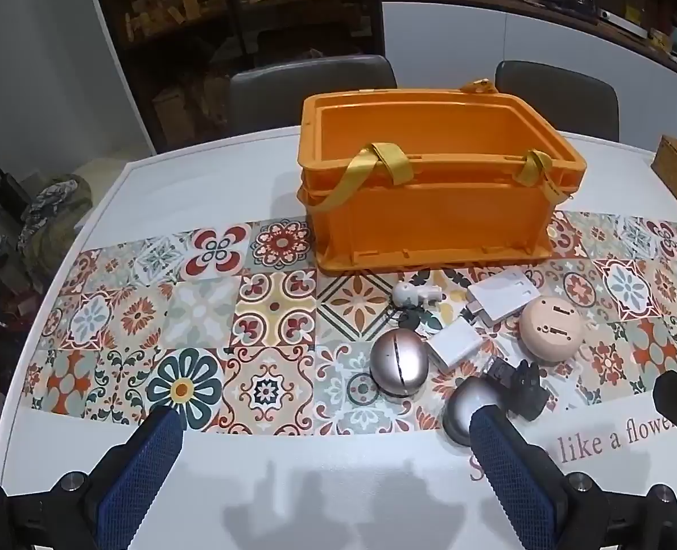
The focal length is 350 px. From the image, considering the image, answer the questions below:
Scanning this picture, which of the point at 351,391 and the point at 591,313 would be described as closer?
the point at 351,391

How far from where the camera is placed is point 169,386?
321 mm

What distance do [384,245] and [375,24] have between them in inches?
34.41

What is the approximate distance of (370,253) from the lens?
38.9 cm

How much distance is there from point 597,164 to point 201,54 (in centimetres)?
156.9

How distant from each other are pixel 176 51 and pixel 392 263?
1.384 metres

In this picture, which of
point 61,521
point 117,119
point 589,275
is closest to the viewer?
point 61,521

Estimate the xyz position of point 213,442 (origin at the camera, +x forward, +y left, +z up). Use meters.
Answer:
(0.282, 0.115, -0.153)

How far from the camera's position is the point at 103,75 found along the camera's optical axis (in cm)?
111.3

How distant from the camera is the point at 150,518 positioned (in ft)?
0.757

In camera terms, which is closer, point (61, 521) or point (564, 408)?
point (61, 521)

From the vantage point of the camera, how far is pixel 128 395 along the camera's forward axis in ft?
1.042

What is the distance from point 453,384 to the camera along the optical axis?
30.1 cm

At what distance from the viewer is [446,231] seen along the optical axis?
1.194ft

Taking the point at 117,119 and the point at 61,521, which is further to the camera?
the point at 117,119

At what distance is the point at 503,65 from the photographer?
588 mm

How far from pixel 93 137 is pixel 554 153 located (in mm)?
1839

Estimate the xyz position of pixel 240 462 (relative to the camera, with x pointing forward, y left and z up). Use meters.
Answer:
(0.269, 0.086, -0.164)

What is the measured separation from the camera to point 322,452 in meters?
0.272

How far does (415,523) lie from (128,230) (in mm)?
577

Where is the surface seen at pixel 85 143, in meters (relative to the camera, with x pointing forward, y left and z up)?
(1.332, 1.253, 0.702)

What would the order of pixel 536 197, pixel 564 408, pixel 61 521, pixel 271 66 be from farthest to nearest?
pixel 271 66
pixel 536 197
pixel 564 408
pixel 61 521

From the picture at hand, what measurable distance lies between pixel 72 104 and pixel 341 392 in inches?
70.44
